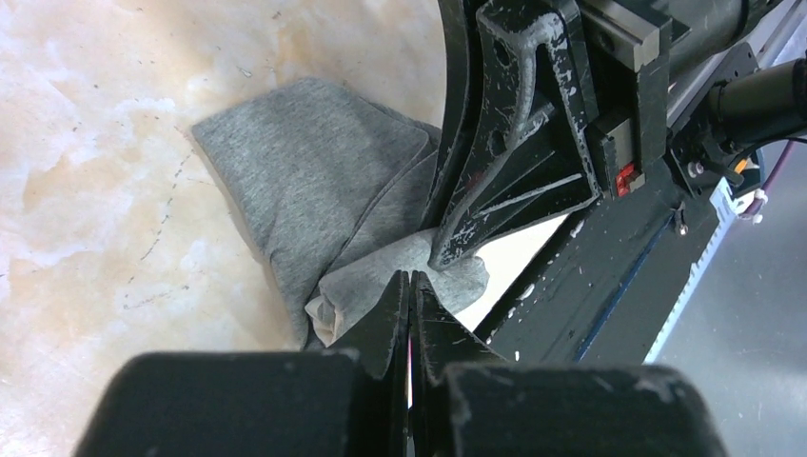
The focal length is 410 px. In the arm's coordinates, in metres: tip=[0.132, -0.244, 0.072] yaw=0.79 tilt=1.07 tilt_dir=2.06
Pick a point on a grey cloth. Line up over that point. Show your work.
Grey cloth: pixel (324, 161)
Going straight down, the gripper lands at: (376, 281)
Gap right in the image ≈ -0.019 m
Gap up in the image ≈ 0.055 m
Image right, in the arm's axes = (cos(yaw), sin(yaw)) = (cos(0.79), sin(0.79)) = (0.704, 0.710)
Image up, in the arm's axes = (-sin(yaw), cos(yaw)) = (-0.710, 0.704)
Move = gap right * image right + gap up * image up = -0.019 * (0.704, 0.710) + 0.055 * (-0.710, 0.704) = (-0.052, 0.025) m
New position = tip + move = (0.132, -0.244) + (-0.052, 0.025) = (0.080, -0.219) m
Distance to move = sqrt((-0.052)^2 + 0.025^2) = 0.058 m
Lined up before the move (within 0.02 m)? 0.058 >= 0.02, so no
